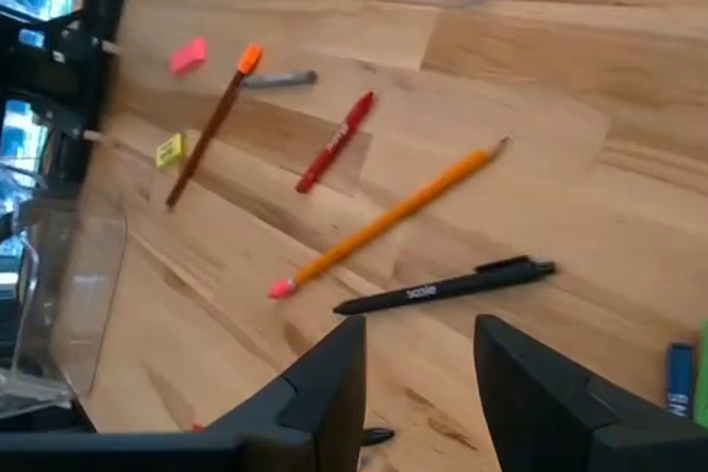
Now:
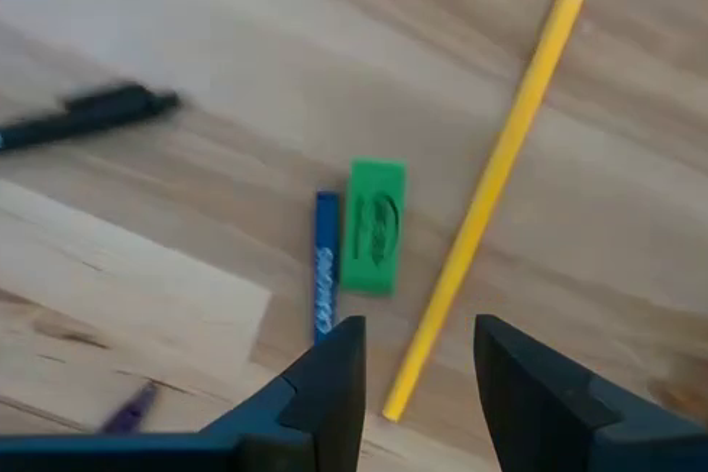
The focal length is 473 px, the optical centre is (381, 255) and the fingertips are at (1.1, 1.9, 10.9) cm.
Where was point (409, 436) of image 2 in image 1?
out of view
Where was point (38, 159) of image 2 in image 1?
[455, 306]
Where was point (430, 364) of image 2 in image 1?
out of view
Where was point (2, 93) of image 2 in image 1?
[440, 263]
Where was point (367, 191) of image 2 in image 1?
out of view
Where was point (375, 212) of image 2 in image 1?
out of view
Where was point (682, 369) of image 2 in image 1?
out of view
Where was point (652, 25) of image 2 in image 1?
out of view
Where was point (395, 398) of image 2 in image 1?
out of view
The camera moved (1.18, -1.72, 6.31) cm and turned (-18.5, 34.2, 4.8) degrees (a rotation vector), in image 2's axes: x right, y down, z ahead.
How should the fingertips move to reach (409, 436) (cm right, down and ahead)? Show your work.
In image 1: out of view, so can't triangulate
Depth: about 19.4 cm
Right of the camera = (x - centre x) * depth / focal length = (409 - 381) * 19.4 / 473 = 1.1 cm
Down from the camera = (y - centre y) * depth / focal length = (436 - 255) * 19.4 / 473 = 7.4 cm
From the fingertips = (right, down, depth) - fingertips = (1.1, 7.4, 19.4) - (1.1, 1.9, 10.9) = (0.0, 5.5, 8.5) cm
If I closed now, would that point be between the fingertips? no
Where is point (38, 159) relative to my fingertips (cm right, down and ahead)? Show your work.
In image 1: (455, 306)
Lens distortion: small
Without the rotation = (455, 306) rotated by (18.5, -34.2, -4.8) degrees = (151, 150)
Parallax in x = 151 - 38 = 113 px
Pixels from centre = 151 - 381 = -230 px
Depth = (focal length * move right - pixels from centre * move ahead) / parallax = (473 * 1.18 - (-230) * 6.31) / 113 = (558.14 - (-1451.3)) / 113 = 2009.44 / 113 = 17.8 cm
Right of the camera: about -13.1 cm
Down from the camera: about -3.6 cm
From the fingertips = (right, down, depth) - fingertips = (-13.1, -3.6, 17.8) - (1.1, 1.9, 10.9) = (-14.2, -5.5, 6.9) cm
If I closed now, would that point be between the fingertips? no
